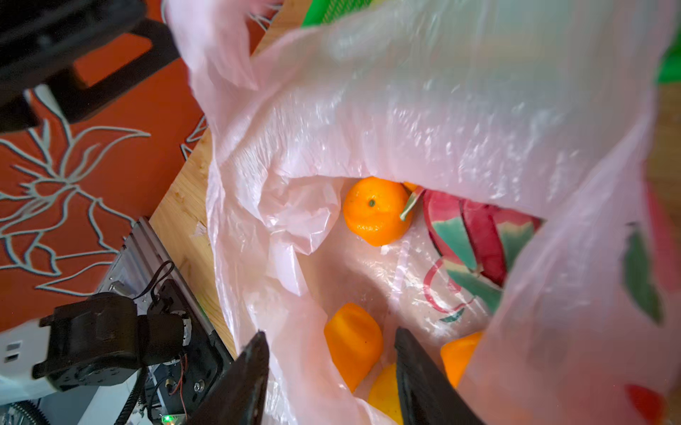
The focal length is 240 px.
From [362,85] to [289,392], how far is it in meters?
0.198

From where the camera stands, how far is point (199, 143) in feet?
1.727

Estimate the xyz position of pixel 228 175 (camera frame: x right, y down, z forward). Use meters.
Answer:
(-0.081, -0.022, 0.186)

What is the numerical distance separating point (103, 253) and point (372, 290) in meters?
0.604

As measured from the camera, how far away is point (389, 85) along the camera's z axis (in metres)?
0.131

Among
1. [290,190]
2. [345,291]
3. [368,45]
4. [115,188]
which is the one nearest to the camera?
[368,45]

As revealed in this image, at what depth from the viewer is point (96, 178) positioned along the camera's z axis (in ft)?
1.524

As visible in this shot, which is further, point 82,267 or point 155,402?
point 82,267

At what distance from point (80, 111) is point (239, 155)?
9.0 cm

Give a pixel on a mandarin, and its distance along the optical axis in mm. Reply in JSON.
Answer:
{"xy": [376, 210], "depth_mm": 247}

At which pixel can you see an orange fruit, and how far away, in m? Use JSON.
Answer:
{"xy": [354, 342], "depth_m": 0.207}

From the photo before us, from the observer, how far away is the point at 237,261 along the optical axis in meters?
0.218

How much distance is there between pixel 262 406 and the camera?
3.35 inches

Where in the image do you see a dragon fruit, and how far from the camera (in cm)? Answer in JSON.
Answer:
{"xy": [479, 236], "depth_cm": 17.0}

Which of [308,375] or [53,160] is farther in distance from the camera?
[53,160]

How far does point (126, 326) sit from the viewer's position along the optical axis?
0.285m

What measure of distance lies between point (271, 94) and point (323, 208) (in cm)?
10.7

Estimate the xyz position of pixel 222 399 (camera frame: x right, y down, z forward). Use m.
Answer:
(-0.029, 0.047, 0.062)

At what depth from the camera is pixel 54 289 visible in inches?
19.05

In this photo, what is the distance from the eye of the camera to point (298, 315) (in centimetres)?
20.8
